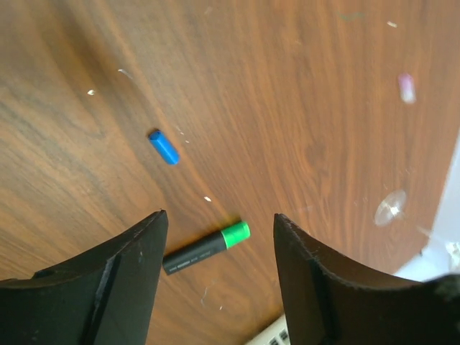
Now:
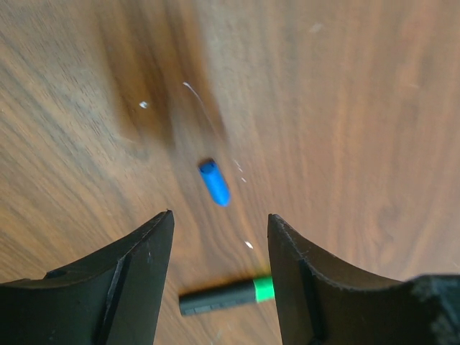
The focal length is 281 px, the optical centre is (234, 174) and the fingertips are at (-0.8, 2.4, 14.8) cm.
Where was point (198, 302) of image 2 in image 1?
[179, 258]
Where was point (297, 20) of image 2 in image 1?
[192, 7]
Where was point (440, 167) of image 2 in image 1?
[341, 104]
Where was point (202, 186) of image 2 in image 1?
[155, 153]
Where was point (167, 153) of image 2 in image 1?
[119, 129]
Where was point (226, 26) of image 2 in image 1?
[141, 21]
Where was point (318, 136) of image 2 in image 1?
[236, 94]
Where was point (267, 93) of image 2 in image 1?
[186, 66]
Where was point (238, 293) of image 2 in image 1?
[209, 243]
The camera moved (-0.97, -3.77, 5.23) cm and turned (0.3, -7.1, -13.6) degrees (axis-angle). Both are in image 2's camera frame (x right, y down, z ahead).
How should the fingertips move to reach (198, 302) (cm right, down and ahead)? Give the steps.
Match in image 1: (179, 258)
Lens distortion: small
Corrected for the turn = (179, 258) rotated by (-0.3, 7.1, 13.6) degrees = (196, 247)
Parallax in y = 247 − 302 = -55 px
Pixels from centre = 247 − 174 = 73 px
Depth = (focal length × move down − pixels from centre × move ahead) / parallax = (281 × (-3.77) − 73 × 5.23) / (-55) = (-1059.37 − 381.79) / (-55) = -1441.16 / (-55) = 26.2 cm
Right of the camera = (x − centre x) × depth / focal length = (198 − 234) × 26.2 / 281 = -3.4 cm
Down from the camera = (y − centre y) × depth / focal length = (302 − 174) × 26.2 / 281 = 11.9 cm
Offset = (right, down, depth) − fingertips = (-3.4, 11.9, 26.2) − (-0.8, 2.4, 14.8) = (-2.6, 9.5, 11.4) cm
Between the fingers? no
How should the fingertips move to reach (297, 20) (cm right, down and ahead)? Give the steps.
Match in image 1: (192, 7)
Lens distortion: small
Corrected for the turn = (192, 7) rotated by (-0.3, 7.1, 13.6) degrees = (267, 8)
Parallax in x = 267 − 297 = -30 px
Pixels from centre = 267 − 234 = 33 px
Depth = (focal length × move right − pixels from centre × move ahead) / parallax = (281 × (-0.97) − 33 × 5.23) / (-30) = (-272.57 − 172.59) / (-30) = -445.16 / (-30) = 14.8 cm
Right of the camera = (x − centre x) × depth / focal length = (297 − 234) × 14.8 / 281 = 3.3 cm
Down from the camera = (y − centre y) × depth / focal length = (20 − 174) × 14.8 / 281 = -8.1 cm
Offset = (right, down, depth) − fingertips = (3.3, -8.1, 14.8) − (-0.8, 2.4, 14.8) = (4.1, -10.5, 0.0) cm
Between the fingers? no
